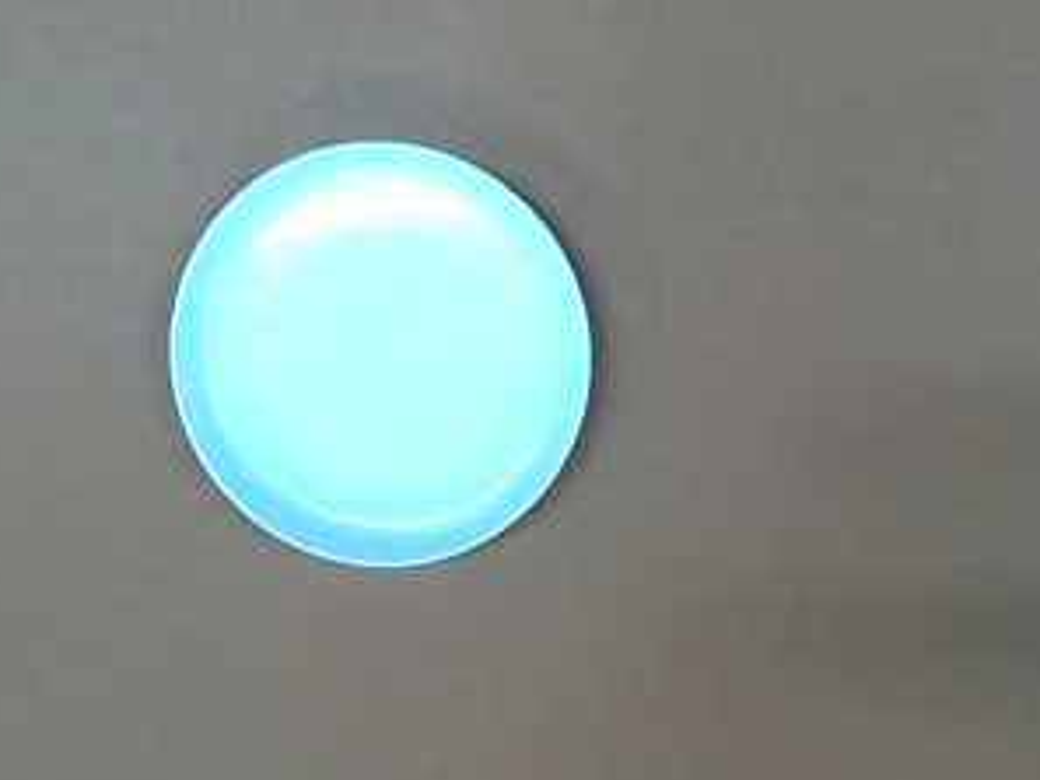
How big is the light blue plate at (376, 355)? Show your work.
Real size ≈ 18.6 cm
Edge pixels: (381, 141), (381, 568)
Apparent size = 568 − 141 = 427 px
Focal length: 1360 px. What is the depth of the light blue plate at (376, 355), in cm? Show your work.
Depth = focal length × real size ÷ apparent size = 1360 × 18.6 ÷ 427 = 59.2 cm
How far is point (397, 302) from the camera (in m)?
0.597
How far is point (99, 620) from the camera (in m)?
0.636
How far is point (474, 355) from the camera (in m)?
0.599
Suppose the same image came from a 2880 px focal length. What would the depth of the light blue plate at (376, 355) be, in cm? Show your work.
Depth = focal length × real size ÷ apparent size = 2880 × 18.6 ÷ 427 = 125.5 cm
